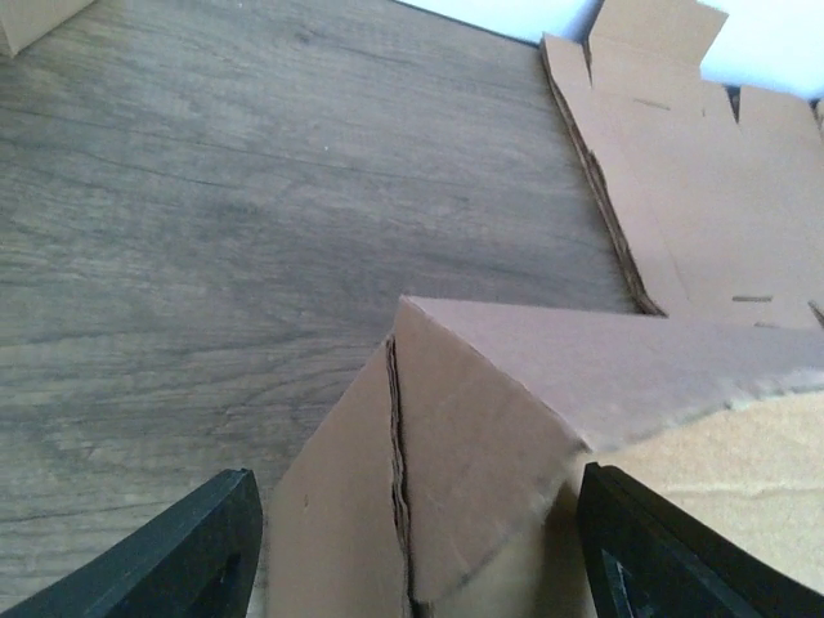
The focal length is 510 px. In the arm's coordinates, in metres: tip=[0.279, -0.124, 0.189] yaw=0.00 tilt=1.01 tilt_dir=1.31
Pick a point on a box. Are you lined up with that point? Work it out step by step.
Box: at (428, 498)
Where the gripper would land if it went straight down: (374, 518)
Gap right in the image ≈ 0.006 m
Gap up in the image ≈ 0.002 m
Image right, in the arm's axes = (cos(yaw), sin(yaw)) = (cos(0.00), sin(0.00)) = (1.000, 0.000)
Image up, in the arm's axes = (-sin(yaw), cos(yaw)) = (0.000, 1.000)
Move = gap right × image right + gap up × image up = 0.006 × (1.000, 0.000) + 0.002 × (0.000, 1.000) = (0.006, 0.002) m
Target = tip + move = (0.279, -0.124) + (0.006, 0.002) = (0.285, -0.122) m
Distance to move = √(0.006² + 0.002²) = 0.006 m
Lined up (within 0.02 m)? 0.006 < 0.02, so yes
